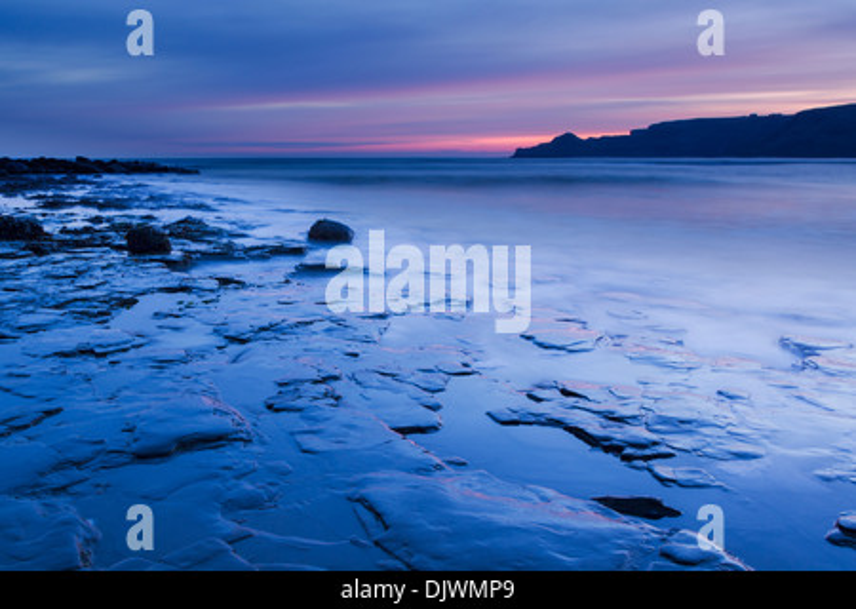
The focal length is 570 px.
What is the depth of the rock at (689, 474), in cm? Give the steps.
Edge pixels: (652, 475), (721, 482)
Physical size: about 32.0 cm
Apparent size = sqrt((721 - 652)^2 + (482 - 475)^2) = 69 px
Distance = focal length * physical size / apparent size = 570 * 32.0 / 69 = 264.3 cm
